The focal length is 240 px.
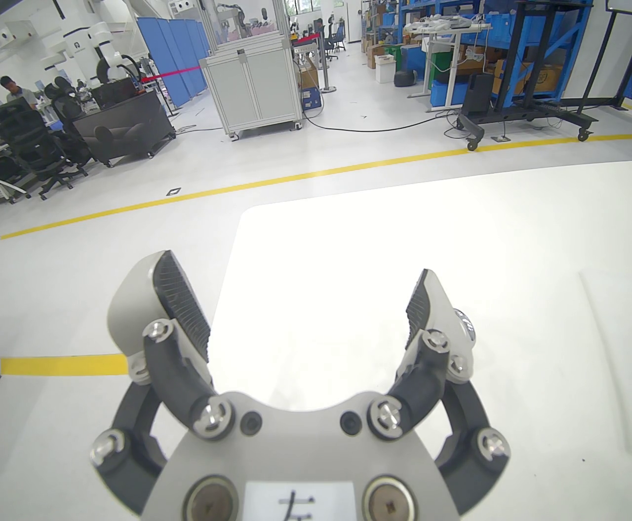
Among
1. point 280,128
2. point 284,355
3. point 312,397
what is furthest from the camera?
point 280,128

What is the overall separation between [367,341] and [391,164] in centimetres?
195.0

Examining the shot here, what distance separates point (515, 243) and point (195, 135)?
3.921 metres

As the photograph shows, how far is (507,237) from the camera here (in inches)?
12.68

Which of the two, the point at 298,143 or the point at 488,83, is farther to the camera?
the point at 298,143

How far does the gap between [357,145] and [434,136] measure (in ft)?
2.310

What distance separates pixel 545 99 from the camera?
6.781ft

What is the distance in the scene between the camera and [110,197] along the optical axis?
7.598 feet

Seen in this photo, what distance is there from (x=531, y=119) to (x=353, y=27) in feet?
19.688

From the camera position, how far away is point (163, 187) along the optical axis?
7.421 feet

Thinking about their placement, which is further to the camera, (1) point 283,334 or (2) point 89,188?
(2) point 89,188

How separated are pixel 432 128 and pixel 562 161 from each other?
108.4 cm

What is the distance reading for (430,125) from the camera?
2.281 meters

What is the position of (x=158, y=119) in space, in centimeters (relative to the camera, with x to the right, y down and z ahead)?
(-197.9, -190.5, 303.3)

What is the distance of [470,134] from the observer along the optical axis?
6.568 ft

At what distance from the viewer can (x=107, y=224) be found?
6.393 feet

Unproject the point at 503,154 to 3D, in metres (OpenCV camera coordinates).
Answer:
(1.528, -0.837, 1.745)

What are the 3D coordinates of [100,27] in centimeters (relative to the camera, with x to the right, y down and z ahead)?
(-223.3, -254.6, 222.2)

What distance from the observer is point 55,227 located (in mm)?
2111

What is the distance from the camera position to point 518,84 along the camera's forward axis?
193.8 cm

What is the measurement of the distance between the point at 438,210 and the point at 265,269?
29.6 cm

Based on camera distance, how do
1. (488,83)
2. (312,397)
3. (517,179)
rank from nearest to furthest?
1. (312,397)
2. (517,179)
3. (488,83)

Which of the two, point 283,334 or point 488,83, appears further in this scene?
point 488,83
